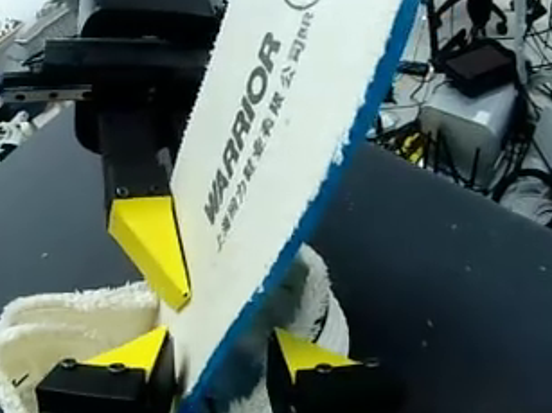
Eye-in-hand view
**Measure the point at (81, 29) to the point at (128, 263), straight line. (in cm)**
17.2

**Which one is more in the foreground, the point at (99, 9) or the point at (85, 237)?**
point at (99, 9)

**Estimate the distance between the camera and the point at (175, 119). (in cm)**
15.5

**the point at (83, 101) further from lens than the point at (128, 263)
Yes or no?**
No

**Which is the more distant of the point at (81, 29) and the point at (493, 137)?**
point at (493, 137)

